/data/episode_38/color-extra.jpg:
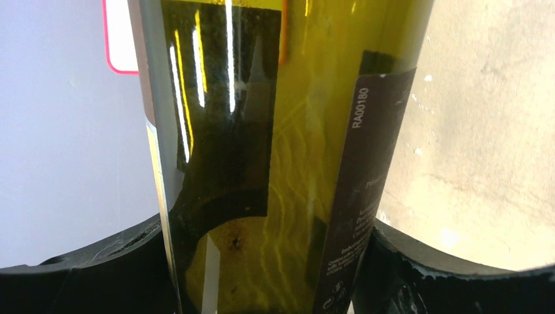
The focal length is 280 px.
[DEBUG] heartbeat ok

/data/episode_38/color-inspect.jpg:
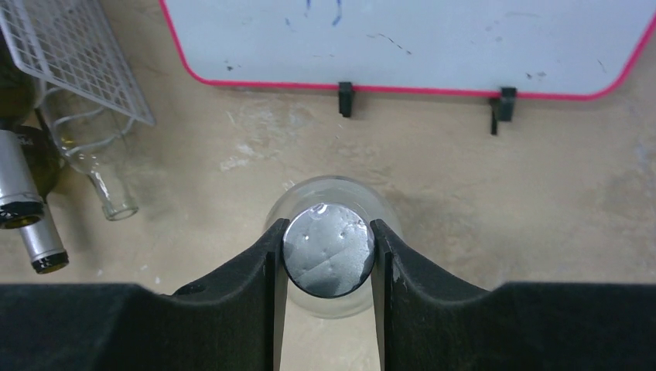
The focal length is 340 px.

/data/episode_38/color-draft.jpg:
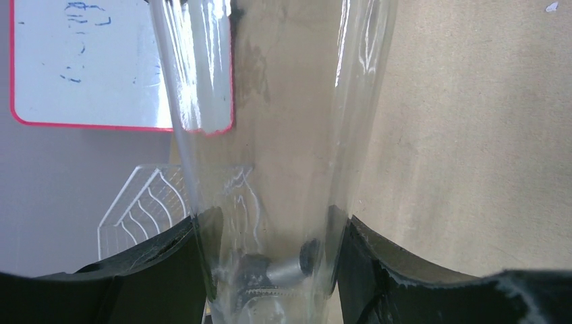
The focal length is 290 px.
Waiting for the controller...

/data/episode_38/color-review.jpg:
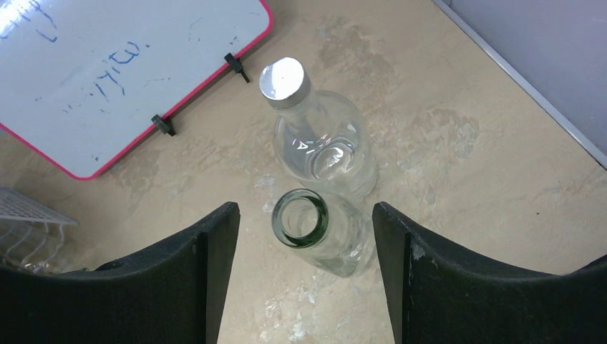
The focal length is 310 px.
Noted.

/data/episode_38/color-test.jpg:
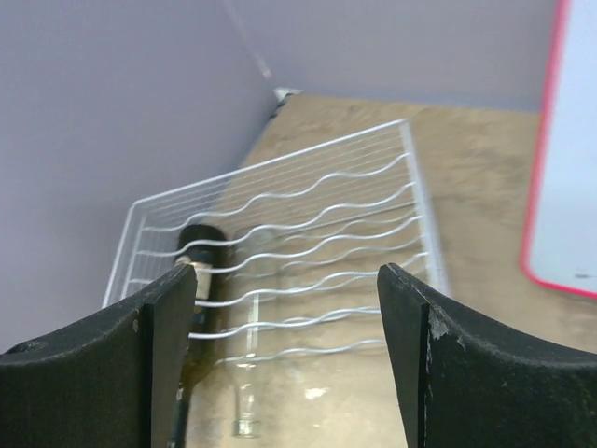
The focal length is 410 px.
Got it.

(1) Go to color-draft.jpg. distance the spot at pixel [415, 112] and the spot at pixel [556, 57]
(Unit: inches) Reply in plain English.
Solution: ~4 inches
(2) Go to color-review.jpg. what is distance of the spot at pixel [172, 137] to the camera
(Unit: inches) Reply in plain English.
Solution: Roughly 20 inches from the viewpoint.
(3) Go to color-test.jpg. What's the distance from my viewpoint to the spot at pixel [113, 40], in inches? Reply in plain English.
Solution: About 22 inches.
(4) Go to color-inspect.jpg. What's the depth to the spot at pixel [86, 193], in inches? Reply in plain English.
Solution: About 15 inches from the camera.
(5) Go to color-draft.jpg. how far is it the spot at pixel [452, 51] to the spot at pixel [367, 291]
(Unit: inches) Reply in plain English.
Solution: Around 8 inches.
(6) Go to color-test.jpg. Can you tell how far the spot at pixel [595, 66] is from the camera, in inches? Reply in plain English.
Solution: Approximately 13 inches.
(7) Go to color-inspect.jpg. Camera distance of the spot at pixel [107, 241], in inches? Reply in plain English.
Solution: Maybe 15 inches.
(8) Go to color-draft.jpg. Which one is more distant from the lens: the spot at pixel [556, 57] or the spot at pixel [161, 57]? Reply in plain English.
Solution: The spot at pixel [161, 57] is deeper.
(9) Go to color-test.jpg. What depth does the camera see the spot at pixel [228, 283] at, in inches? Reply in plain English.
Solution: I'd say 22 inches.
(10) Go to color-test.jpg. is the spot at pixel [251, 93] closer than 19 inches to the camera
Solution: no
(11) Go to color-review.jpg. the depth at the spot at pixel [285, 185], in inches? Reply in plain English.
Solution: 17 inches, roughly.
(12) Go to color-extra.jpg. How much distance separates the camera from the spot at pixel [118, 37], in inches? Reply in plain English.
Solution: The spot at pixel [118, 37] sits about 18 inches away.
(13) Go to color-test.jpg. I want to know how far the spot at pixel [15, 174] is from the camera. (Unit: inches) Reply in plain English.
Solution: About 20 inches from the camera.
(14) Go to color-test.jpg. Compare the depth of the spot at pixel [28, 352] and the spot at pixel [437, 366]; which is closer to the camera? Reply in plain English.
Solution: The closer one is the spot at pixel [28, 352].
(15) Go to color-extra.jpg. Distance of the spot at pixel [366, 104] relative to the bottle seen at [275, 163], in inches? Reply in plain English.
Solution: Straight line: 1 inch.
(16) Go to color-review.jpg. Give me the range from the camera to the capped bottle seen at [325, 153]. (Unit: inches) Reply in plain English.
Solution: The capped bottle seen at [325, 153] sits about 11 inches away.
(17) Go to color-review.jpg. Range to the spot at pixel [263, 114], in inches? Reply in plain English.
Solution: It's 19 inches away.
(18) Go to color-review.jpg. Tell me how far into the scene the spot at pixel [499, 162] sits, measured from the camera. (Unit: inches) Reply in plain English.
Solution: 15 inches or so.
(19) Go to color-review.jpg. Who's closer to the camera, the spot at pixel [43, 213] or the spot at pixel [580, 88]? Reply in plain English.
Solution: That would be the spot at pixel [580, 88].
